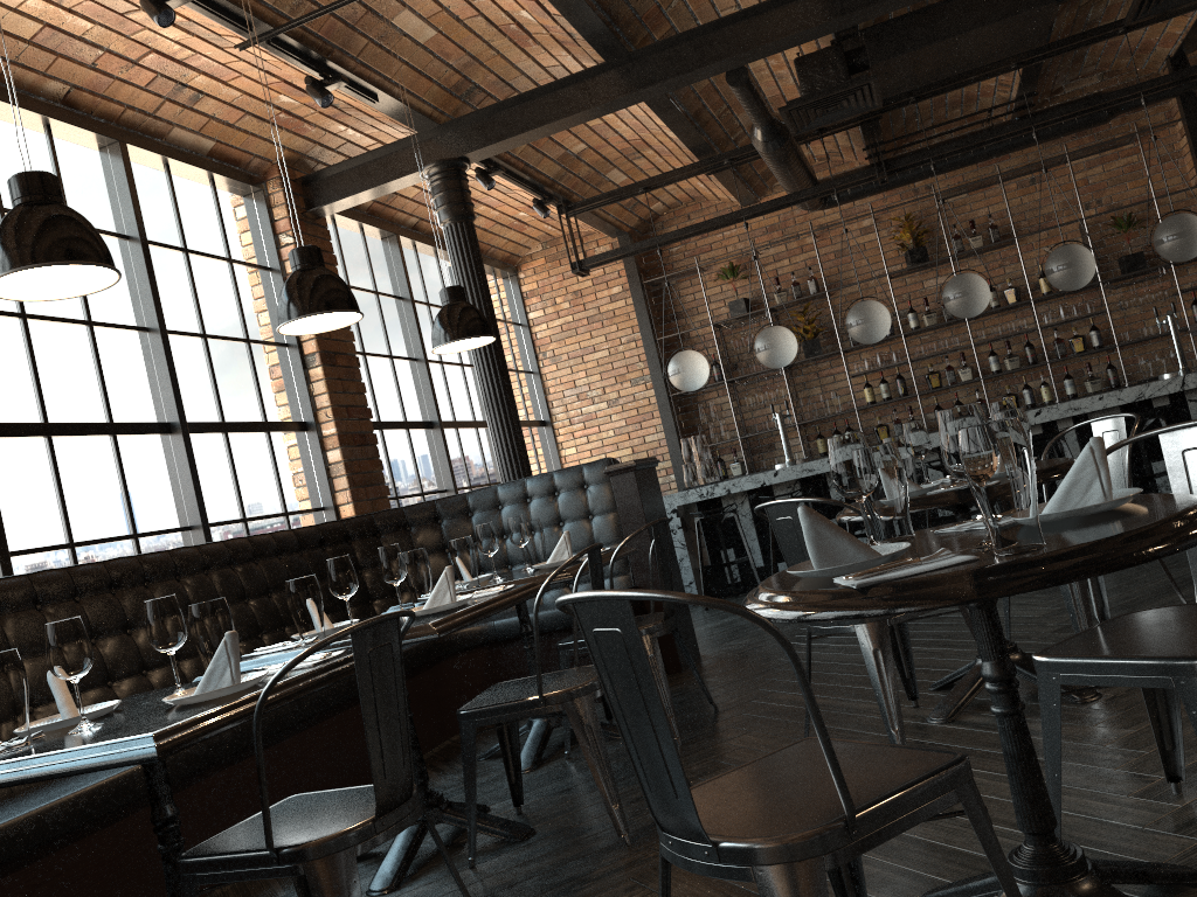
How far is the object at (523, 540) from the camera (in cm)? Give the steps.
Opposite edges: (524, 515), (528, 573)
Actual span ≈ 25.8 cm
Apparent span = sqrt((528 - 524)^2 + (573 - 515)^2) = 58 px
Focal length ≈ 1040 px
Distance from the camera = focal length * actual span / apparent span = 1040 * 25.8 / 58 = 462.6 cm
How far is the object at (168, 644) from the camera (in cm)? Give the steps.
Opposite edges: (162, 596), (177, 697)
Actual span ≈ 24.8 cm
Apparent span = sqrt((177 - 162)^2 + (697 - 596)^2) = 102 px
Distance from the camera = focal length * actual span / apparent span = 1040 * 24.8 / 102 = 252.9 cm
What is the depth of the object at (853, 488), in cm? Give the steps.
Opposite edges: (836, 433), (874, 542)
Actual span ≈ 23.4 cm
Apparent span = sqrt((874 - 836)^2 + (542 - 433)^2) = 115 px
Distance from the camera = focal length * actual span / apparent span = 1040 * 23.4 / 115 = 211.6 cm
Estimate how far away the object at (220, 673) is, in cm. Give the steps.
Opposite edges: (237, 631), (169, 704)
Actual span ≈ 22.7 cm
Apparent span = sqrt((237 - 169)^2 + (704 - 631)^2) = 100 px
Distance from the camera = focal length * actual span / apparent span = 1040 * 22.7 / 100 = 236.1 cm
